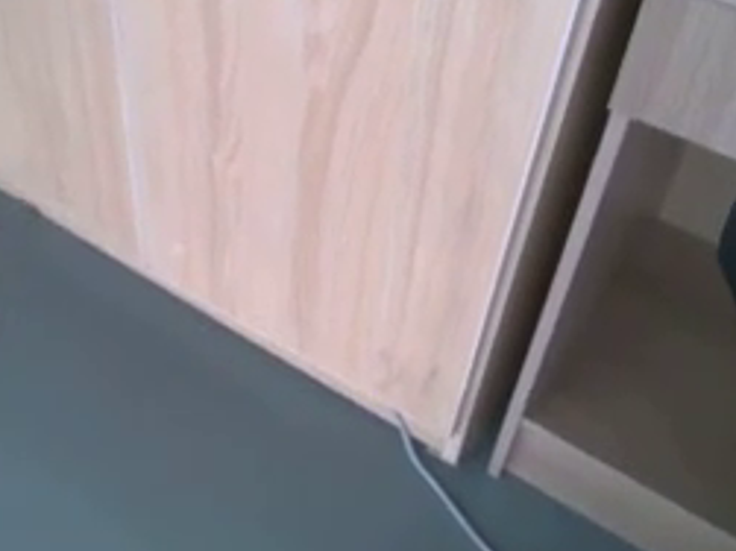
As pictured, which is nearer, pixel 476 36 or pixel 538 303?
pixel 476 36

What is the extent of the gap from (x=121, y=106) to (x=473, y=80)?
442mm

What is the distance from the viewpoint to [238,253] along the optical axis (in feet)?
3.524

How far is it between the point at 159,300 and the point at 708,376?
0.677 metres

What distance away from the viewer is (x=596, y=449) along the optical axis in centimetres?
104.6

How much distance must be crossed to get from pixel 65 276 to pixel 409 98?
2.201ft

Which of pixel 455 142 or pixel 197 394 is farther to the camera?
pixel 197 394

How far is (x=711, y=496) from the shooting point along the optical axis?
102.6 cm

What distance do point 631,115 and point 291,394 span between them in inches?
24.19

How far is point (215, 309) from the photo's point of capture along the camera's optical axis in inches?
46.11

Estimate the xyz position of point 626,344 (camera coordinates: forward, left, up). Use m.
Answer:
(1.133, -0.289, -0.080)

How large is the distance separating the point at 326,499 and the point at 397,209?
15.58 inches

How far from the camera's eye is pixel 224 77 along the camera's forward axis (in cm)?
90.9

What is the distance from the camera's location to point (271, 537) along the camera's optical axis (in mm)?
1080

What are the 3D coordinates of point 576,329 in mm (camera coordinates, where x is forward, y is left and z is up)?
(1080, -222, -61)

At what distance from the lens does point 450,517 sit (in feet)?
3.658

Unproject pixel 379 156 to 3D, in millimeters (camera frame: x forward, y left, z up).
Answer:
(865, -8, 104)

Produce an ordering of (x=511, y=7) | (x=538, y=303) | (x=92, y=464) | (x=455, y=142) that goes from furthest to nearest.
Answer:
1. (x=92, y=464)
2. (x=538, y=303)
3. (x=455, y=142)
4. (x=511, y=7)

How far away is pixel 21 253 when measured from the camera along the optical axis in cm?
130.4

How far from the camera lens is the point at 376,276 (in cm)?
97.3

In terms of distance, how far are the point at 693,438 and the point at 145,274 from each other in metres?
0.672

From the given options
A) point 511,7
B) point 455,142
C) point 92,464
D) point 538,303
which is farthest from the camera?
point 92,464

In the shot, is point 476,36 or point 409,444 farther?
point 409,444
